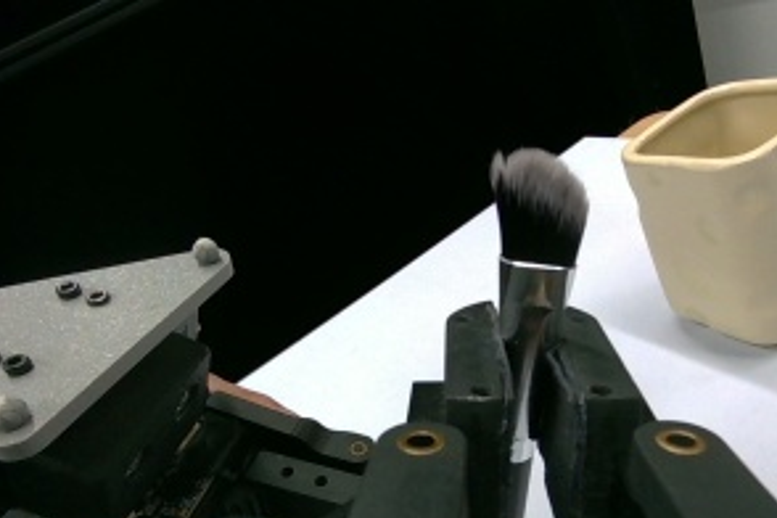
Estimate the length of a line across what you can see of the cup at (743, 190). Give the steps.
True size ≈ 13.4 cm
Opposite edges: (732, 84), (761, 344)
Apparent size = sqrt((761 - 732)^2 + (344 - 84)^2) = 262 px
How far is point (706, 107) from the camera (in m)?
0.30
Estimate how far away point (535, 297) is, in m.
0.09
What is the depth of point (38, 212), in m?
0.86
